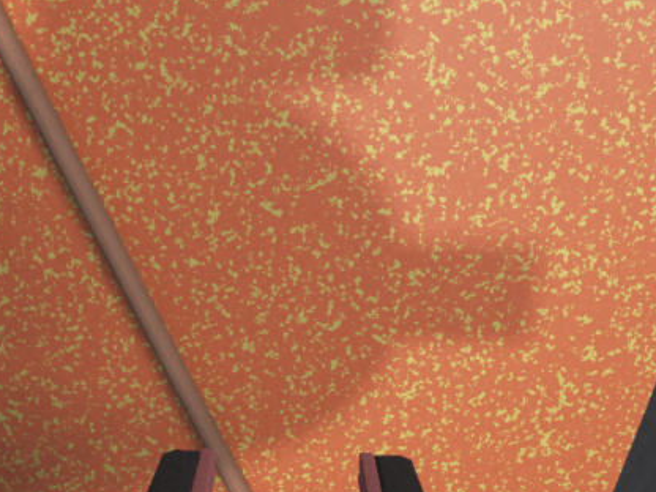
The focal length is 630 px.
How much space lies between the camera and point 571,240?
166 mm

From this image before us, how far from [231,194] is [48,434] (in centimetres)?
8.9

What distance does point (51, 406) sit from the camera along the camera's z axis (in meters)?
0.172

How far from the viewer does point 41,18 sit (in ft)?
0.465

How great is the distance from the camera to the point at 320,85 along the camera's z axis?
0.493 ft

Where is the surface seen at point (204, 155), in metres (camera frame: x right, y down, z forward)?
(-0.031, -0.022, 0.154)

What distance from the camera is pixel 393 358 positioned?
0.568 ft

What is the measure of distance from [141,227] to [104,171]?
0.055ft

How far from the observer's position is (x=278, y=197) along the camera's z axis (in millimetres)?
158

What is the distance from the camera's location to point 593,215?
0.164 metres

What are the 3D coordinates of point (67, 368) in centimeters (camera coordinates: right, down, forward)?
(-7.2, 3.4, 16.9)

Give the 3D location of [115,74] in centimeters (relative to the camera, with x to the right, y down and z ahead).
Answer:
(-5.1, -4.1, 14.7)

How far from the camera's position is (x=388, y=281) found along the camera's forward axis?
0.166 metres

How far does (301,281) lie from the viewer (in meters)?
0.165
